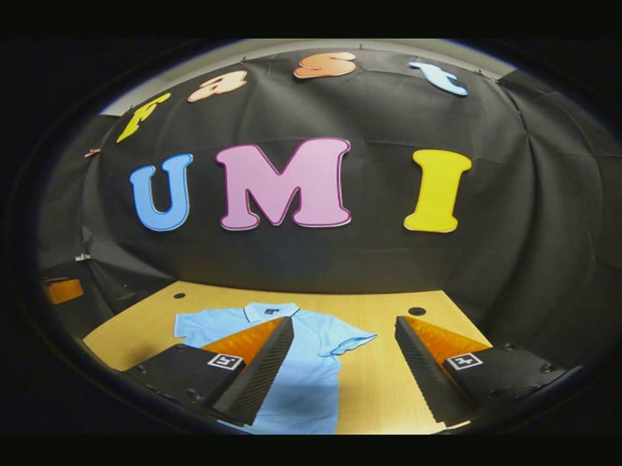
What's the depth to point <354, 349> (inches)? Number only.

14.7

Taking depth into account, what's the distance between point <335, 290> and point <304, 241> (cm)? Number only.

22.9

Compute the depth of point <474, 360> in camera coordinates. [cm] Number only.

4.2

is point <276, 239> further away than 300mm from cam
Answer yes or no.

Yes

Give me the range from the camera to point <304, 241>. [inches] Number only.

22.5

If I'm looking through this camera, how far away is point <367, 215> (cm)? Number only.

51.6

